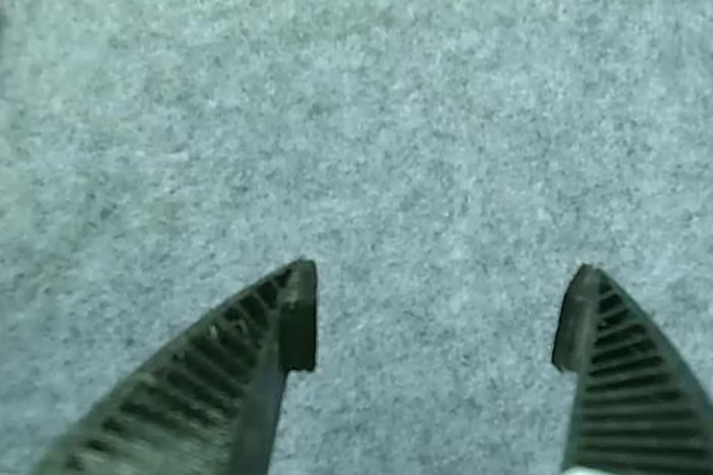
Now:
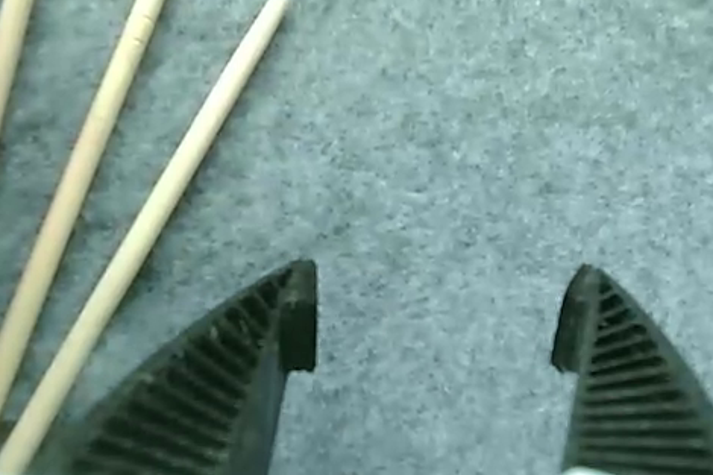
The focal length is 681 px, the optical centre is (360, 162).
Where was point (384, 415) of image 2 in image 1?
hidden
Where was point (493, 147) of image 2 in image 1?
[250, 83]
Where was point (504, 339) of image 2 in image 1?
hidden
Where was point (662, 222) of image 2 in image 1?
[440, 108]
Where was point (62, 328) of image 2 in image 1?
out of view
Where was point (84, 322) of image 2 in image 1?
out of view
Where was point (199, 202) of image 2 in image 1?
out of view
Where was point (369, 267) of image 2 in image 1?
[146, 240]
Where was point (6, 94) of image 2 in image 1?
out of view
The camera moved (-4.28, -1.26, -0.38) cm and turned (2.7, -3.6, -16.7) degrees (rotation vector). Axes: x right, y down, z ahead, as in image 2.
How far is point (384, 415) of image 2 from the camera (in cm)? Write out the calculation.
Same point in image 1: hidden, so can't triangulate
Depth by eye ≈ 14.7 cm
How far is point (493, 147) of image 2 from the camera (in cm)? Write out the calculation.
Same point in image 1: (250, 83)
Lens distortion: small
Without the rotation = (250, 83) rotated by (-2.7, 3.6, 16.7) degrees = (316, 94)
Disparity in x = 316 - 493 = -177 px
Pixels from centre = 316 - 360 = -44 px
Depth = (focal length · move right - pixels from centre · move ahead) / disparity = (681 · (-4.28) - (-44) · (-0.38)) / (-177) = (-2914.68 - 16.72) / (-177) = -2931.4 / (-177) = 16.6 cm
